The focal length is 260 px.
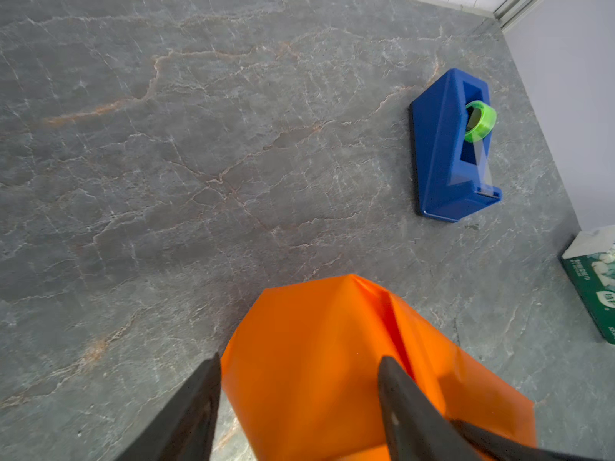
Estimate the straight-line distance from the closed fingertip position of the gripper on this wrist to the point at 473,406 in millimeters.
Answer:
86

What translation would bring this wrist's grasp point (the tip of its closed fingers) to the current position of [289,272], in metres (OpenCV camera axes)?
(-0.011, -0.013, 0.149)

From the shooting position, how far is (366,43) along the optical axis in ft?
1.161

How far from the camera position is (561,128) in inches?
19.07

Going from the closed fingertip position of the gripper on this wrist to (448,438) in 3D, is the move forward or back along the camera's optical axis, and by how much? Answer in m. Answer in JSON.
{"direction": "back", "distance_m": 0.027}

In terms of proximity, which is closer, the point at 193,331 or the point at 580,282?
the point at 193,331

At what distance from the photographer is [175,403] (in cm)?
6.8

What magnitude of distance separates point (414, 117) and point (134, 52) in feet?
1.053

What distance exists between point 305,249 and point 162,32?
9.49 inches

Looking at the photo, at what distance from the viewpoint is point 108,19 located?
0.738ft

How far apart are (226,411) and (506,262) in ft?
1.261

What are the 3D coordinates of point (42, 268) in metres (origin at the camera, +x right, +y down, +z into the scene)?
(-0.186, 0.025, 0.172)

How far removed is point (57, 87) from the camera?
0.198m

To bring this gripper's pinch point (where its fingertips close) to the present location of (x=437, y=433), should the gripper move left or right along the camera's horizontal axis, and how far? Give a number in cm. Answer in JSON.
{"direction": "right", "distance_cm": 3.9}

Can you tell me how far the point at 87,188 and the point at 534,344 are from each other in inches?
20.51

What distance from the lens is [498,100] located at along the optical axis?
45.6 cm

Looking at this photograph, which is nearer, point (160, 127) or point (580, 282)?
point (160, 127)

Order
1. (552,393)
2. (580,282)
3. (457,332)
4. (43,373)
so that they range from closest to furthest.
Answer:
(43,373), (457,332), (552,393), (580,282)

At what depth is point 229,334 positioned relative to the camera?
0.696 feet

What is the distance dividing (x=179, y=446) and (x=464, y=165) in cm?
32.9

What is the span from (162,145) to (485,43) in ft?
1.883

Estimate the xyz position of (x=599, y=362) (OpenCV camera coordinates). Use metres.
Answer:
(0.424, 0.180, 0.405)

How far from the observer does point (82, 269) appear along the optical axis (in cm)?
18.1

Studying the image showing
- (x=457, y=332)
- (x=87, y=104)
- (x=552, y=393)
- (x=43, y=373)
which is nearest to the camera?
(x=43, y=373)

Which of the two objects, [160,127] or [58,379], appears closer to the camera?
[58,379]

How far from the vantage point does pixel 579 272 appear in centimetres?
40.7

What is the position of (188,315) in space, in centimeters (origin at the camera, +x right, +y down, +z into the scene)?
(-9.5, 6.4, 20.3)
